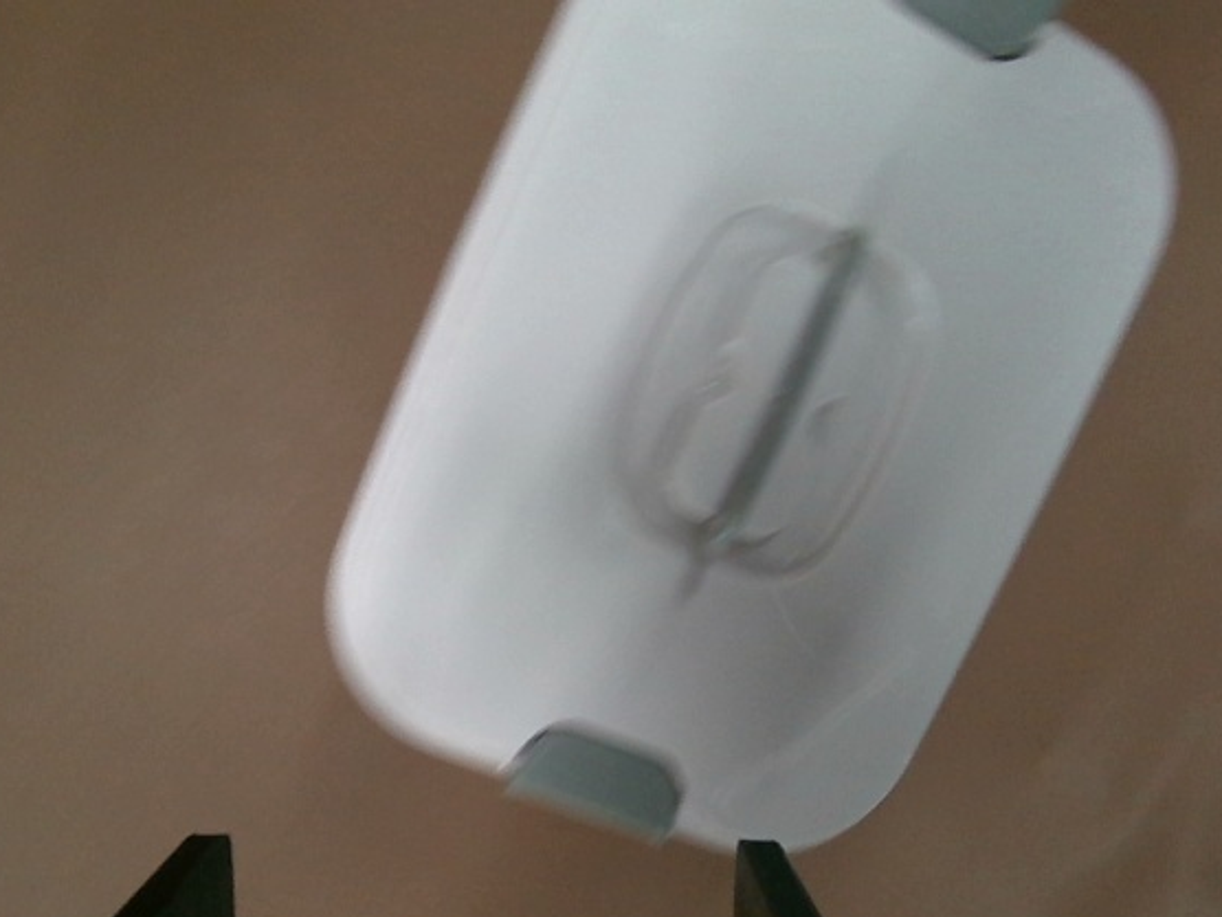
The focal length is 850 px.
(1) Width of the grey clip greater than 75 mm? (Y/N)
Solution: N
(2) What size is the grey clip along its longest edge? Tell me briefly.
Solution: About 62 mm, I think.
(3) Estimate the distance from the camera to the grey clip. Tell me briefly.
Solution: About 305 mm.
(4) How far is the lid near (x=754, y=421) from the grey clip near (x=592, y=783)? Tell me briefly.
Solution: They're about 145 mm apart.
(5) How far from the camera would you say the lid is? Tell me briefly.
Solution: Approximately 314 mm.
